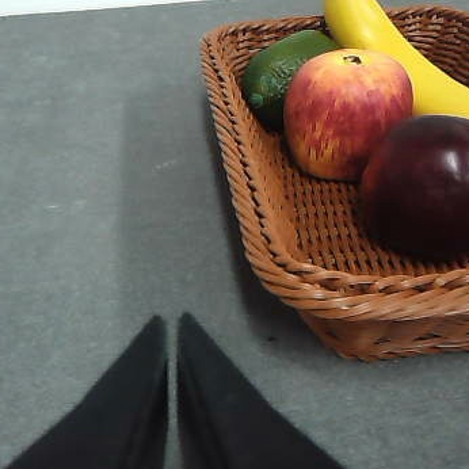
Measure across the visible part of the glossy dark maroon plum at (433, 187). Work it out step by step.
True size ≈ 6.6 cm
Endpoints: (433, 115), (433, 259)
Size in the image = 259 − 115 = 144 px
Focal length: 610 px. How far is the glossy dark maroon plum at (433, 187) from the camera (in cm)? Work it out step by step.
Distance = focal length × true size / size in the image = 610 × 6.6 / 144 = 28.0 cm
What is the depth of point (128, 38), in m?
0.622
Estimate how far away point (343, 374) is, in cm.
25.4
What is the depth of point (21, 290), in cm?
30.9
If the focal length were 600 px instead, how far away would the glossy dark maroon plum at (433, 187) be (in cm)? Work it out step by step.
Distance = focal length × true size / size in the image = 600 × 6.6 / 144 = 27.5 cm
